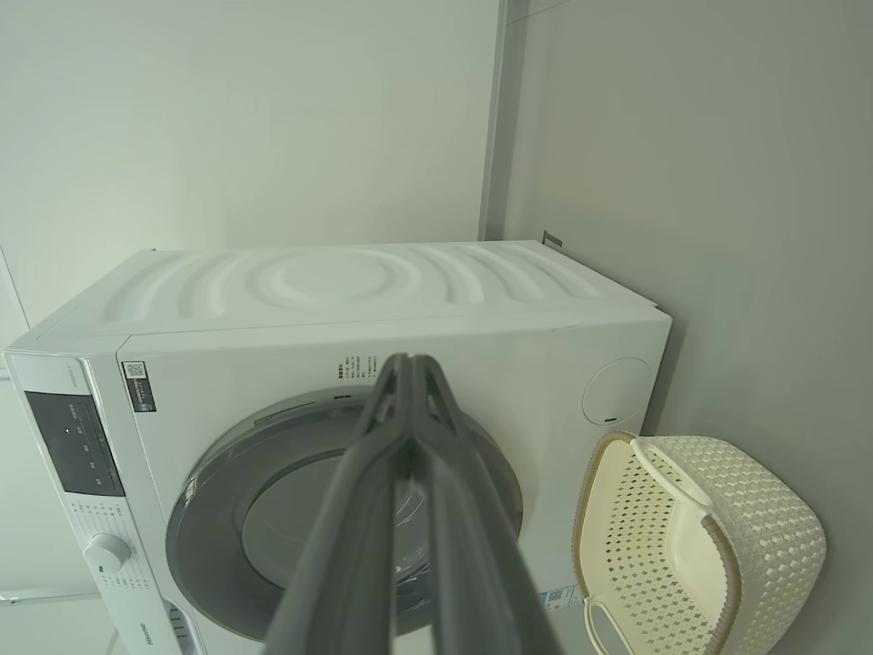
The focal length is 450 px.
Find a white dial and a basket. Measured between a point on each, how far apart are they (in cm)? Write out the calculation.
White dial: pixel (106, 551), depth ≈ 53.4 cm
Basket: pixel (656, 579), depth ≈ 59.3 cm
Offset in the image plane ≈ 70.4 cm
Depth offset = 59.3 − 53.4 = 5.9 cm
Distance = √(offset in the image plane² + depth offset²) = √(70.4² + 5.9²) = 70.6 cm
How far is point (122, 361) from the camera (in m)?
0.463
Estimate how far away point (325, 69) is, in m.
0.931
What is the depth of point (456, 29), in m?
0.958
